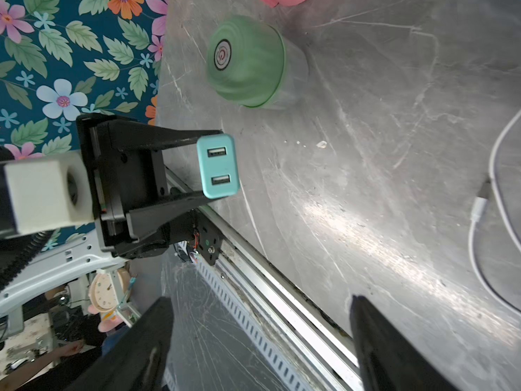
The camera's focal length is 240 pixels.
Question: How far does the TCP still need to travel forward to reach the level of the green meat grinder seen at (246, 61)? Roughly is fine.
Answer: around 0.20 m

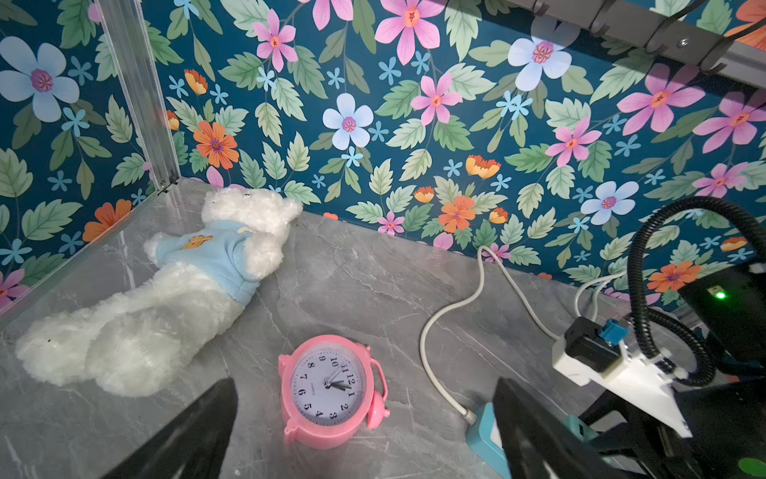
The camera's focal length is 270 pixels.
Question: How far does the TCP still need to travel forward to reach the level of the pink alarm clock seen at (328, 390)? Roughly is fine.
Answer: around 0.13 m

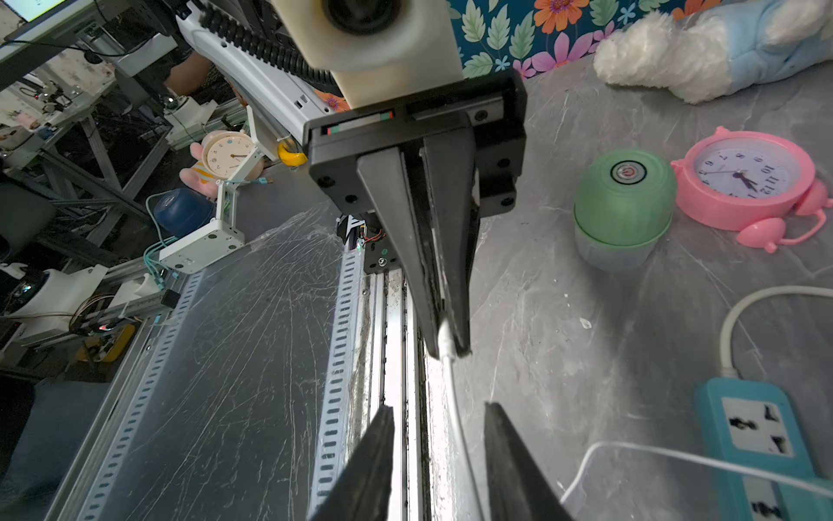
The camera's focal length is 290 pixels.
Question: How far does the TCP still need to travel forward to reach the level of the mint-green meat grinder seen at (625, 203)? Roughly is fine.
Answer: around 0.19 m

